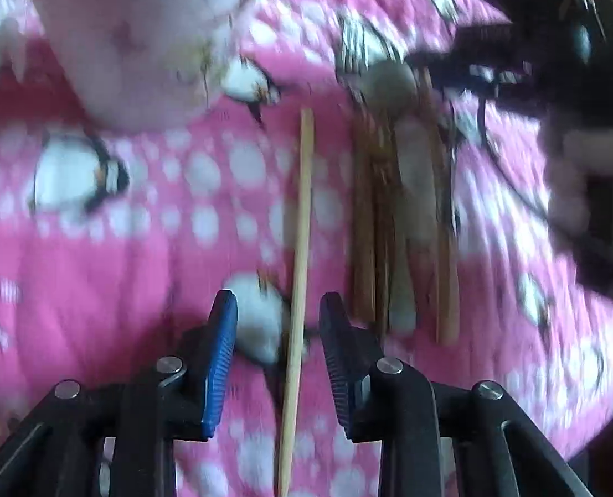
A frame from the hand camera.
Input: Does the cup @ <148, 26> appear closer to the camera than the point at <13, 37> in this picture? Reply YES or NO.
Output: YES
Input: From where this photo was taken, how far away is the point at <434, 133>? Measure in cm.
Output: The camera is separated from the point at <434, 133> by 21.5 cm.
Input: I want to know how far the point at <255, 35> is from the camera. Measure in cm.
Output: The range from the camera to the point at <255, 35> is 19.8 cm.
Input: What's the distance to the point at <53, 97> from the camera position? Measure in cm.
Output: The point at <53, 97> sits 13.7 cm from the camera.
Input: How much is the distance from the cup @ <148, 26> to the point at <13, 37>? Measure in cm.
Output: The point at <13, 37> lies at a distance from the cup @ <148, 26> of about 14.5 cm.
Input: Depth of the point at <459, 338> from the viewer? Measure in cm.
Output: The point at <459, 338> appears at a camera distance of 17.5 cm.
